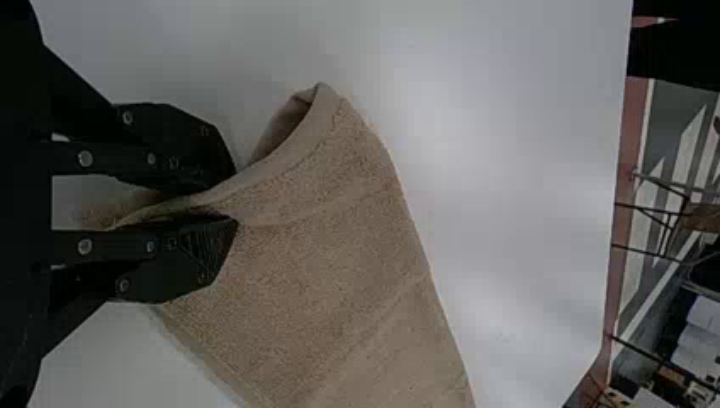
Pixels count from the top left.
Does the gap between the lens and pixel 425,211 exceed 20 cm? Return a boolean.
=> true
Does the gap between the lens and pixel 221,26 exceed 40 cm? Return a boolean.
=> false
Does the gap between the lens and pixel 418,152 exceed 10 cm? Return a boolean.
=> true
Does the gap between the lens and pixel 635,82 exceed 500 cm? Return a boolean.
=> false
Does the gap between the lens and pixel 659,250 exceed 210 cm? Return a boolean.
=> true
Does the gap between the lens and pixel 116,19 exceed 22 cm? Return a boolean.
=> false
